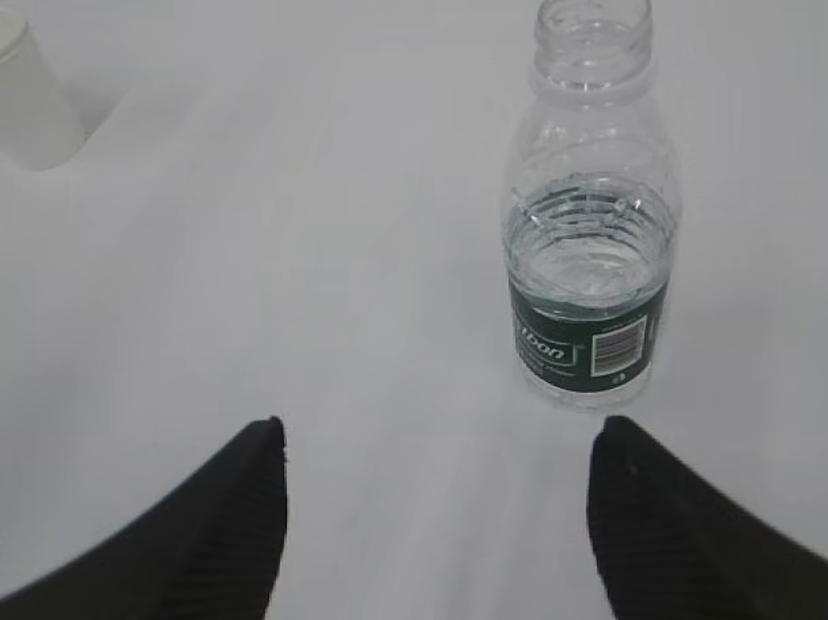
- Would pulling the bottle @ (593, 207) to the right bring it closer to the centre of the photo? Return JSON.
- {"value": "no"}
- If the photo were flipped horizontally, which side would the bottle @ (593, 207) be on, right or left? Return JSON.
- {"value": "left"}
